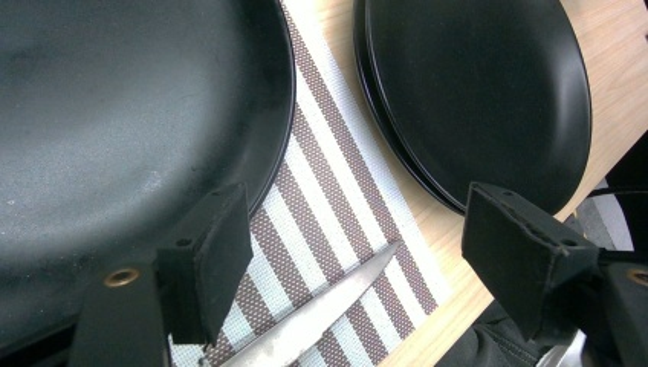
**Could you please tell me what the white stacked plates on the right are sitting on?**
The stacked plates on the right are actually black, not white, and they are sitting on the light wooden table.

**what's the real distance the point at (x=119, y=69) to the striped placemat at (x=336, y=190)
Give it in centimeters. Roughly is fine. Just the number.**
12

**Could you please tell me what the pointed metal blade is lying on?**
The pointed metal blade is lying on the striped placemat.

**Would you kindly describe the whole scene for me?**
A light wooden table is set with dark, smooth plates, including a large one on the left and two stacked together on the right. A brown and white striped placemat lies partly under the large plate, with a pointed metal blade resting on it. Black gripper fingers reach in from the lower left and lower right.

